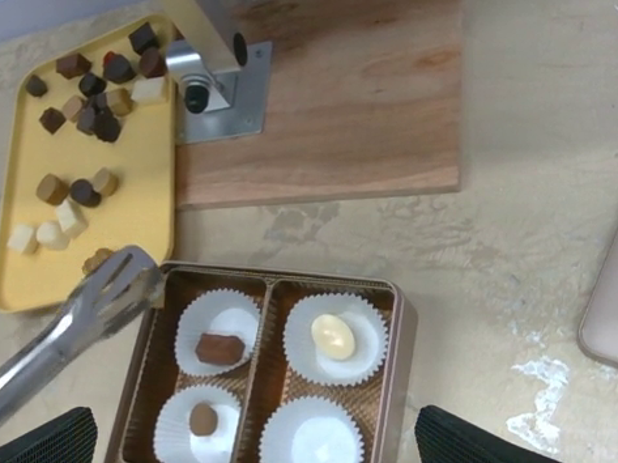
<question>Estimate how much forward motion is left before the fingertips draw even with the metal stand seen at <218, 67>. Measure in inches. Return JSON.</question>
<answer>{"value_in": 15.5}</answer>
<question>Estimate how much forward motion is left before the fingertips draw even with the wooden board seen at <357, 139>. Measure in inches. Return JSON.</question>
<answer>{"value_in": 13.3}</answer>
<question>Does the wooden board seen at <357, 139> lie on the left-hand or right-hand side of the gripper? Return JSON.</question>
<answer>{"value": "right"}</answer>
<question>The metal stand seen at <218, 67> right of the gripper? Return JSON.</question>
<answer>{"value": false}</answer>
